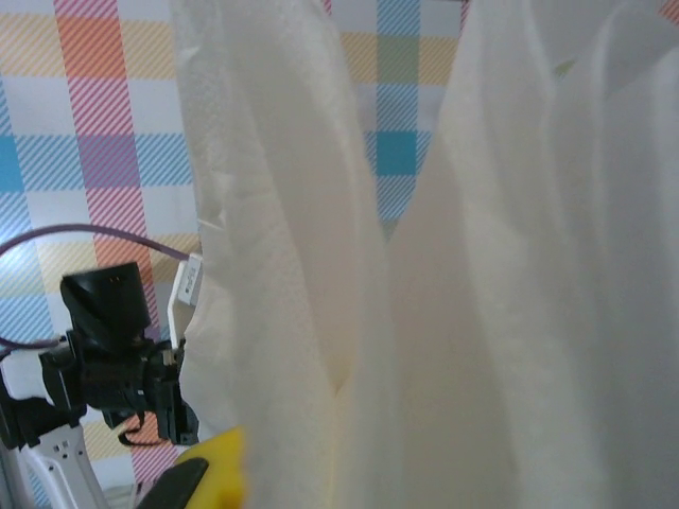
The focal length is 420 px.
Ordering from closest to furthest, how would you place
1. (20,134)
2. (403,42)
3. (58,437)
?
1. (58,437)
2. (20,134)
3. (403,42)

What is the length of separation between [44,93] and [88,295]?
0.51 m

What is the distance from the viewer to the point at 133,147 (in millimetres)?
700

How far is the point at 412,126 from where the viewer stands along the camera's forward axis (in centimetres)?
82.8

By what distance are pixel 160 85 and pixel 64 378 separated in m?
0.53

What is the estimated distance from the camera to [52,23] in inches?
24.74

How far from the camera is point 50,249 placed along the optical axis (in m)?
0.70

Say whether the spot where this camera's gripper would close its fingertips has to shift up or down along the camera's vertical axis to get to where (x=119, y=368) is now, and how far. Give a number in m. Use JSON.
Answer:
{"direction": "down", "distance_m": 0.052}

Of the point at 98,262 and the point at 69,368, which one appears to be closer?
the point at 69,368

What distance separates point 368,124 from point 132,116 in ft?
1.37

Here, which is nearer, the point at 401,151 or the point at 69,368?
the point at 69,368

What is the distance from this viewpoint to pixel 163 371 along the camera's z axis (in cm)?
30.6

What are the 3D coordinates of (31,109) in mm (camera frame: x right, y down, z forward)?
(-475, -230, 647)

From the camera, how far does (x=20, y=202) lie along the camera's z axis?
67.4 cm

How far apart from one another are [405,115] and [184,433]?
2.336 feet

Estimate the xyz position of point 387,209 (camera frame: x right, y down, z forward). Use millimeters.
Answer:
(110, -96, 860)

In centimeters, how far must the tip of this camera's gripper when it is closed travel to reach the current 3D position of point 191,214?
72.0

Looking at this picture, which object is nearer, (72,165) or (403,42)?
(72,165)

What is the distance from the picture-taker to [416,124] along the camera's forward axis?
2.722 ft

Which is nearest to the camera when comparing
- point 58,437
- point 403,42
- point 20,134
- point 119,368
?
point 119,368

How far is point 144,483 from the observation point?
849mm

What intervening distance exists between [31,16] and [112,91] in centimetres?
14.1

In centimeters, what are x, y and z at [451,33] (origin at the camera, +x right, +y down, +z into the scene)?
(22.7, -43.2, 80.3)

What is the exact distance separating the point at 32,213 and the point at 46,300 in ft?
0.50

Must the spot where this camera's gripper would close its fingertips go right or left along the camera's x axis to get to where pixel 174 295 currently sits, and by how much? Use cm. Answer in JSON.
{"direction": "left", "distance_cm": 12.5}

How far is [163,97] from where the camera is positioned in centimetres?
69.4

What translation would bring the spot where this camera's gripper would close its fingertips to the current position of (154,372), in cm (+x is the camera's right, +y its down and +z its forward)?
(-13.7, 5.3, 21.9)
